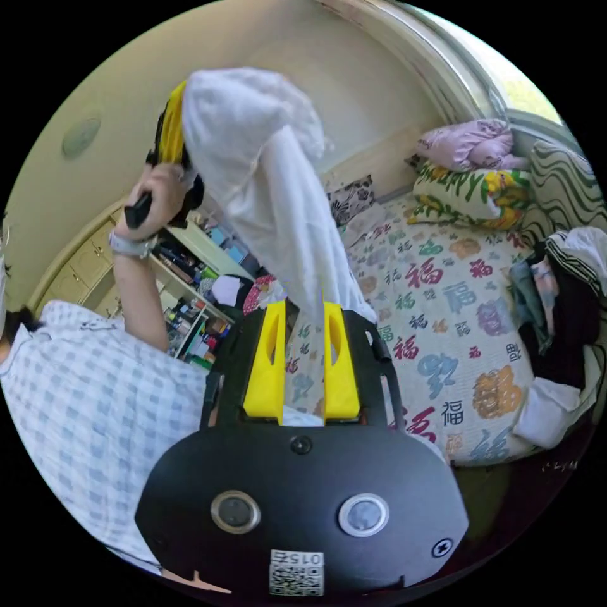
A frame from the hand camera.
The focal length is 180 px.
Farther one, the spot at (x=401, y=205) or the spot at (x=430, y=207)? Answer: spot at (x=401, y=205)
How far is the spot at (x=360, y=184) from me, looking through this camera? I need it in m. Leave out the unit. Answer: 1.40
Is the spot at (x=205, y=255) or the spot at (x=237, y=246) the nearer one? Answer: spot at (x=205, y=255)
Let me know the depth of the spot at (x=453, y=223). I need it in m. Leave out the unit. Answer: 0.76
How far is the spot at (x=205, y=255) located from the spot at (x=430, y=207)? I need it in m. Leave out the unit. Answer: 2.59
